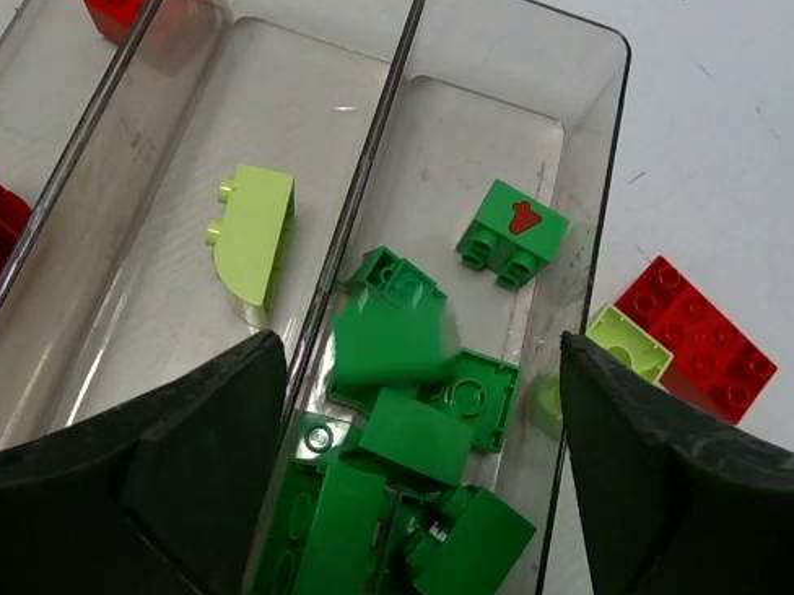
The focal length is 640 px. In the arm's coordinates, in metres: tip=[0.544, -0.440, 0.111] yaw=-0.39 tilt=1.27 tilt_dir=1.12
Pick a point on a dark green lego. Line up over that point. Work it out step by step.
Dark green lego: pixel (479, 395)
Going straight down, the gripper lands at: (396, 386)
Gap right in the image: about 0.033 m
Gap up in the image: about 0.006 m
Image right, in the arm's axes = (cos(yaw), sin(yaw)) = (cos(-0.39), sin(-0.39)) = (0.925, -0.380)
Image up, in the arm's axes = (-sin(yaw), cos(yaw)) = (0.380, 0.925)
Move = gap right * image right + gap up * image up = 0.033 * (0.925, -0.380) + 0.006 * (0.380, 0.925) = (0.033, -0.007) m
Target = tip + move = (0.544, -0.440) + (0.033, -0.007) = (0.577, -0.447) m
Length of the move = sqrt(0.033^2 + (-0.007)^2) = 0.034 m
Lined up before the move (within 0.02 m)? 0.034 >= 0.02, so no
